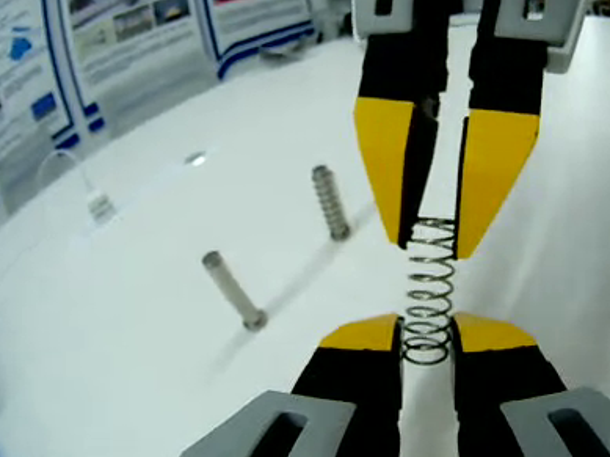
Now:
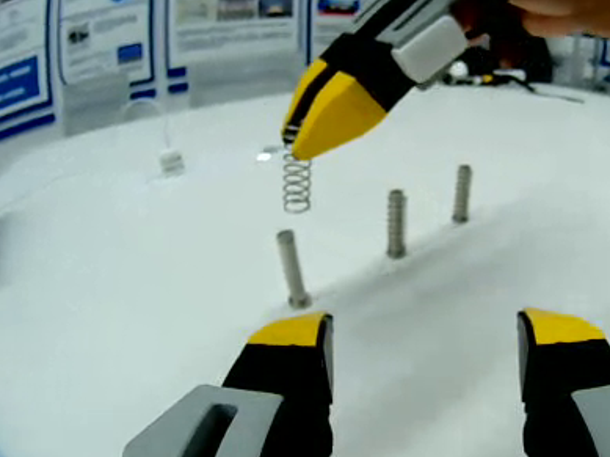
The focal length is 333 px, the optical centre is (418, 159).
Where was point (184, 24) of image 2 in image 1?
[87, 57]
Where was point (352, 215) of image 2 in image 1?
[286, 205]
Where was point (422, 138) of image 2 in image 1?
[342, 99]
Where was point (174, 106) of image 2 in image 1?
[95, 145]
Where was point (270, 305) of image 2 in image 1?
[228, 335]
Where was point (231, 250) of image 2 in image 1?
[176, 284]
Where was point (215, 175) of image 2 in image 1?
[144, 204]
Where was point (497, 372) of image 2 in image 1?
hidden
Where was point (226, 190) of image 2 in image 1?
[158, 218]
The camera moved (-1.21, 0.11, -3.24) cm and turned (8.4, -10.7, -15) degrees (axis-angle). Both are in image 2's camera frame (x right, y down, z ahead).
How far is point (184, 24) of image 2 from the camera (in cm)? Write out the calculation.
In image 1: (87, 57)
Lens distortion: too large to triangulate
Depth by eye ≈ 151.6 cm
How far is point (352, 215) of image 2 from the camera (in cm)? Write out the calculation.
In image 1: (286, 205)
Lens distortion: too large to triangulate
Depth by eye ≈ 32.7 cm
